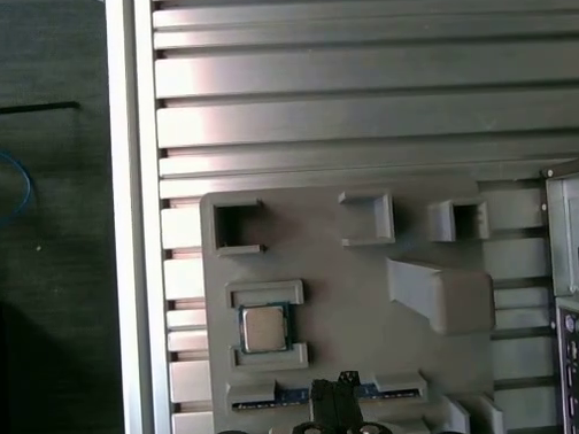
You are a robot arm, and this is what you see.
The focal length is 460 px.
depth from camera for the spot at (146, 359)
0.360 m
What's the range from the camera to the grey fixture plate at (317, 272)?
0.351 m
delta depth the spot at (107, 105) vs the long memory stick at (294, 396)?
0.901 m
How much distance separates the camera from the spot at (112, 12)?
0.369 m
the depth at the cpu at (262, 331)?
0.336 m
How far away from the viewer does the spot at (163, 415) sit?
0.355 m
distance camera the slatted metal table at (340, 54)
0.366 m
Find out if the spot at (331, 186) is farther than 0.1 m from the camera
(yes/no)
yes
